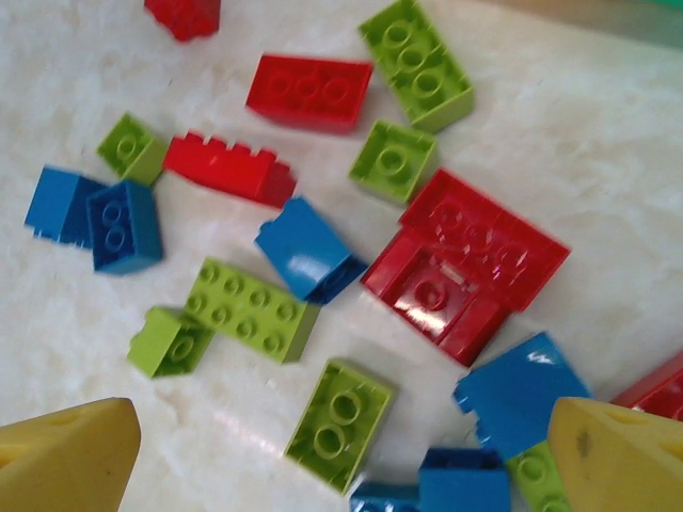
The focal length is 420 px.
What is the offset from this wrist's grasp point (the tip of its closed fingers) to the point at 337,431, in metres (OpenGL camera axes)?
(-0.002, -0.038, -0.086)

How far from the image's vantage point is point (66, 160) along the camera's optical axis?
292 mm

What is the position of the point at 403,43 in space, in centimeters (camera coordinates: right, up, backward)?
(3.0, 10.5, -20.1)

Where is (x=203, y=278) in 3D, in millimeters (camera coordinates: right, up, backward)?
(-71, -9, -216)

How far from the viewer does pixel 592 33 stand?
19.7 centimetres

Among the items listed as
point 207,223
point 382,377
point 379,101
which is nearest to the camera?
point 382,377

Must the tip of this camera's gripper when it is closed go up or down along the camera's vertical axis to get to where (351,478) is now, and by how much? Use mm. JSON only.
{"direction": "down", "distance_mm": 55}

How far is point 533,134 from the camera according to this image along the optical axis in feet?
0.647

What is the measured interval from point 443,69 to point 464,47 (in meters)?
0.029

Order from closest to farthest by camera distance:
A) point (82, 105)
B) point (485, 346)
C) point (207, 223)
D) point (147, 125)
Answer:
point (485, 346) < point (207, 223) < point (147, 125) < point (82, 105)

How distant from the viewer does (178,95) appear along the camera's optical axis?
0.270 m

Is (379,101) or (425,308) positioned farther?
(379,101)

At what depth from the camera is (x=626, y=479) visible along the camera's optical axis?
7.0 centimetres

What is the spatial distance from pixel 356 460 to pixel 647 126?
0.194 meters

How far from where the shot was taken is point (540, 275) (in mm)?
166

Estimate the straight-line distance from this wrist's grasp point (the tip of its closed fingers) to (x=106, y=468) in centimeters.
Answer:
4.9

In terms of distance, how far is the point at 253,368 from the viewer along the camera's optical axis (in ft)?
0.725

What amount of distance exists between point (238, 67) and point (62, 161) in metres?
0.146

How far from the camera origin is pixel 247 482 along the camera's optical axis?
0.211 meters

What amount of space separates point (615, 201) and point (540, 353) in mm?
81

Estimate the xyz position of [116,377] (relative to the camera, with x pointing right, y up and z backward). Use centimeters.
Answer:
(-13.3, -6.9, -24.7)

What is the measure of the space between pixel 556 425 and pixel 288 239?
0.431ft

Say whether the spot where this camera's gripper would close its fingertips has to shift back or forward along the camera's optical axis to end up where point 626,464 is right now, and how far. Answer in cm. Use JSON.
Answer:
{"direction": "back", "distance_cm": 2.3}

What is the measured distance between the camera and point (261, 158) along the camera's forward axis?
0.673ft

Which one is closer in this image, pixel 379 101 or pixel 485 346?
pixel 485 346

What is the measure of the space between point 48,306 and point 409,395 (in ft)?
0.787
